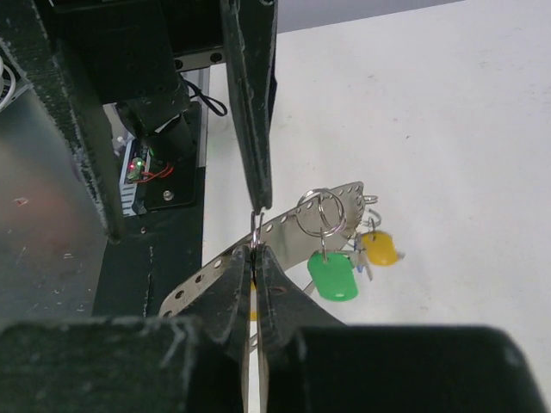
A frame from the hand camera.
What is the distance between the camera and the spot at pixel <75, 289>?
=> I'd estimate 429 millimeters.
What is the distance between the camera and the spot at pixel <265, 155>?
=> I'd estimate 148 millimeters.
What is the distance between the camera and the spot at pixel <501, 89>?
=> I'd estimate 521 millimeters.
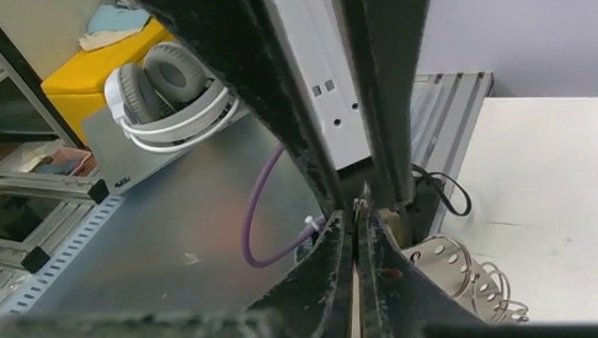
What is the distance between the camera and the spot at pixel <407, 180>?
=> I'd estimate 143 millimeters.
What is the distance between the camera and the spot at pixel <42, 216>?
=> I'd estimate 835 millimeters.
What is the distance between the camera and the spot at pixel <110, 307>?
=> I'd estimate 629 millimeters.
